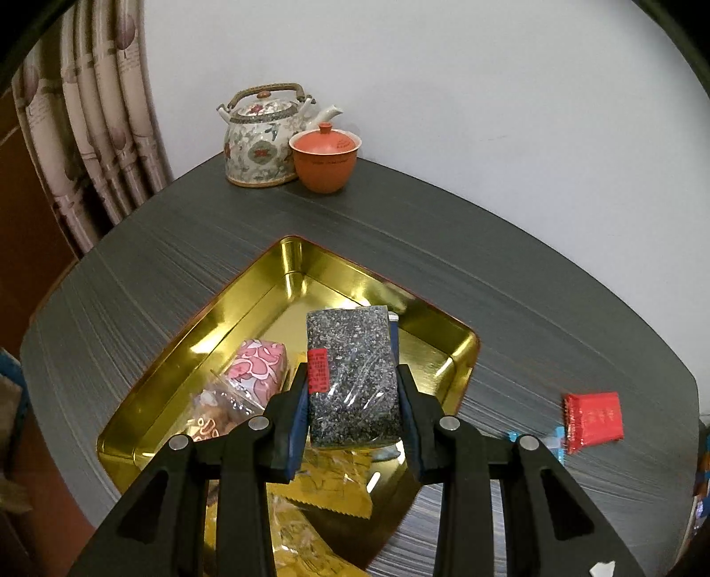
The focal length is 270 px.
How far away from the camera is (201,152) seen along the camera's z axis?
580 millimetres

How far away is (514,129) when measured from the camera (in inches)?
9.99

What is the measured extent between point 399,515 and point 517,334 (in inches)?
8.11

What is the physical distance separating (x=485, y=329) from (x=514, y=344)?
0.118ft

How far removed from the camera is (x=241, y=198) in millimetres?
323

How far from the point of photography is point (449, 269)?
0.281 metres

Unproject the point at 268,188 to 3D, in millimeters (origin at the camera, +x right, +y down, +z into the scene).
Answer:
(-116, -152, 338)

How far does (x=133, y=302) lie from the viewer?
21.9cm

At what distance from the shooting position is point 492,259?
0.299 m

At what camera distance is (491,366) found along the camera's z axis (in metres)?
0.219

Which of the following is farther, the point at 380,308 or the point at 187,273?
the point at 187,273

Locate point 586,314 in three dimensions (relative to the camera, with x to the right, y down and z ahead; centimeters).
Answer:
(31.0, 1.8, 26.7)

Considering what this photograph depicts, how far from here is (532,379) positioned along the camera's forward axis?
0.214 m

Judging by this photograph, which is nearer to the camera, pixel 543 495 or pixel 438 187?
pixel 543 495

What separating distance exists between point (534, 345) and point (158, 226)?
0.470m

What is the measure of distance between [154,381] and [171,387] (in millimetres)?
22

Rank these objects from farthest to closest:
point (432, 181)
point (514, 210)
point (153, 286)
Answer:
point (432, 181) → point (514, 210) → point (153, 286)
